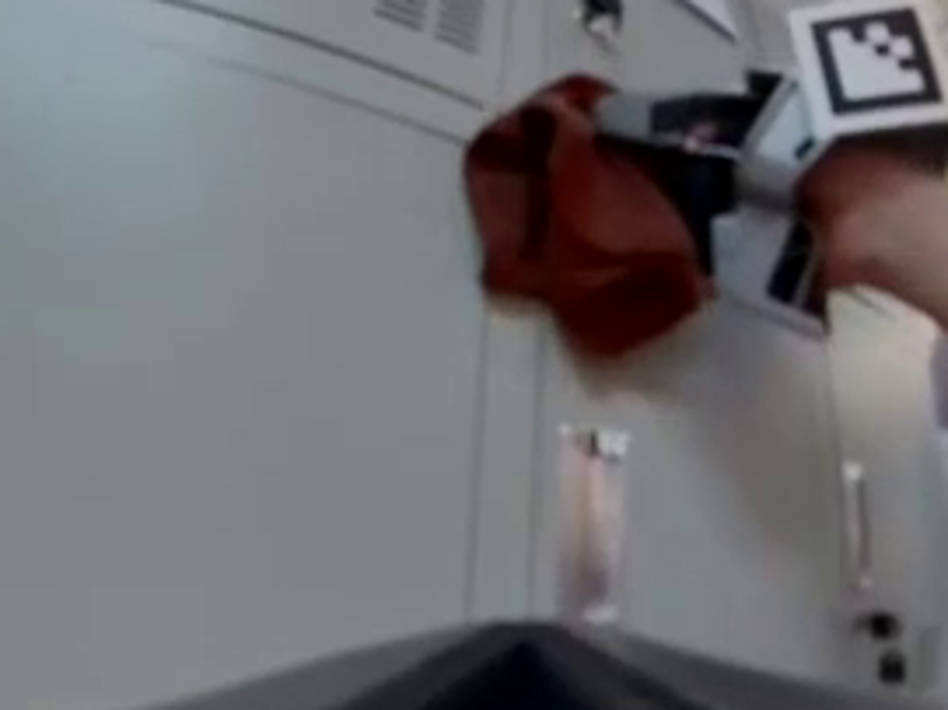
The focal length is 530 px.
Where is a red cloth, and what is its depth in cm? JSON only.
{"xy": [575, 236], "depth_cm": 24.9}
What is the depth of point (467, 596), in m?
0.215
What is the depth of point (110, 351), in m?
0.166
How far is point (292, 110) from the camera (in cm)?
22.5
